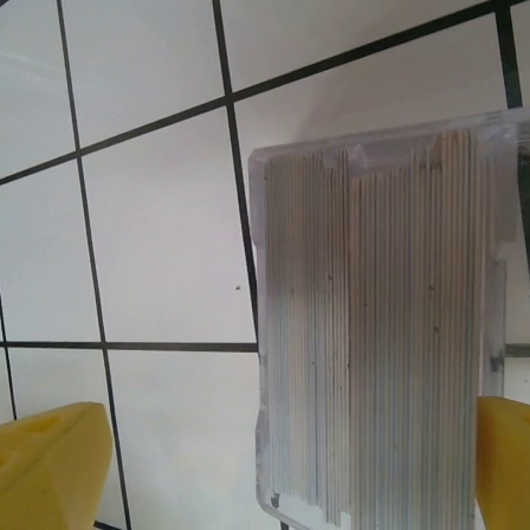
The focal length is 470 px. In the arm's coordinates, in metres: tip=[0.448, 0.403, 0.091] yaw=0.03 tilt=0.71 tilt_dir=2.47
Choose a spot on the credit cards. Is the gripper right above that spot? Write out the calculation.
Credit cards: pixel (370, 330)
Spot straight below the gripper: (329, 396)
Error right in the image ≈ 0.013 m
Error up in the image ≈ 0.017 m
Image right, in the arm's axes = (cos(yaw), sin(yaw)) = (cos(0.03), sin(0.03)) = (1.000, 0.030)
Image up, in the arm's axes = (-sin(yaw), cos(yaw)) = (-0.030, 1.000)
Move = error right · image right + error up · image up = 0.013 · (1.000, 0.030) + 0.017 · (-0.030, 1.000) = (0.012, 0.017) m
Target = tip + move = (0.448, 0.403) + (0.012, 0.017) = (0.460, 0.420) m
Length of the move = √(0.012² + 0.017²) = 0.021 m
Lined up (within 0.02 m)? 0.021 ≥ 0.02, so no
